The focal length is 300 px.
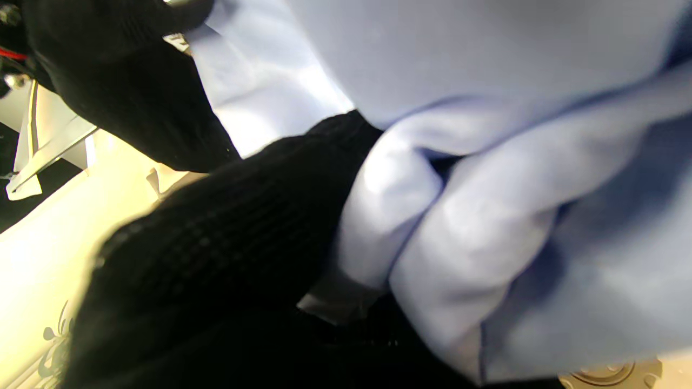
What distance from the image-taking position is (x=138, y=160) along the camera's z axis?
2.715 feet

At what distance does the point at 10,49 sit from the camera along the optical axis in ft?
0.440

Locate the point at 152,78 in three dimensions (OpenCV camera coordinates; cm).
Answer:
(-8.7, -5.3, 12.8)

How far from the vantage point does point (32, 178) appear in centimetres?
137.5

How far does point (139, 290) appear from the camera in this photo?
0.165ft

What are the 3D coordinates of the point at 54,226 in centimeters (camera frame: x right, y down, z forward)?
(-79.2, 7.3, 77.8)

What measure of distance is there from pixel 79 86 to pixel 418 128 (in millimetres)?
142

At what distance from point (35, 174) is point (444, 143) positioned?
6.609ft

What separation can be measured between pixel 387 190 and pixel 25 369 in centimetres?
87.4

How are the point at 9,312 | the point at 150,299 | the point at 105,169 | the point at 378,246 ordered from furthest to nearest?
the point at 105,169, the point at 9,312, the point at 378,246, the point at 150,299

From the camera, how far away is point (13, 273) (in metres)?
0.722

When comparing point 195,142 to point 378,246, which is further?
point 195,142

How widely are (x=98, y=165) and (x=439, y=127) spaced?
111.5cm

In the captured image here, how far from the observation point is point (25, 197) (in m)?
1.348

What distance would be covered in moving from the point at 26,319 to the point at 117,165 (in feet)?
1.377

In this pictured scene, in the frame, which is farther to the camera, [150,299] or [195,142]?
[195,142]

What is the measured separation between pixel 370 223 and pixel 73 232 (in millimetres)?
978

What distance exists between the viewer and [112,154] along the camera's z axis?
2.882ft

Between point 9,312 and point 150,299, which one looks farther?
point 9,312

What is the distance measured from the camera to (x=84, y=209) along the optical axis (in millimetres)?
781

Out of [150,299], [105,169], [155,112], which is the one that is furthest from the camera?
[105,169]

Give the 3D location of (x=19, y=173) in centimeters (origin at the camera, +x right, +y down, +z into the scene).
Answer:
(-158.5, -12.6, 138.4)

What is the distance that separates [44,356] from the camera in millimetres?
564
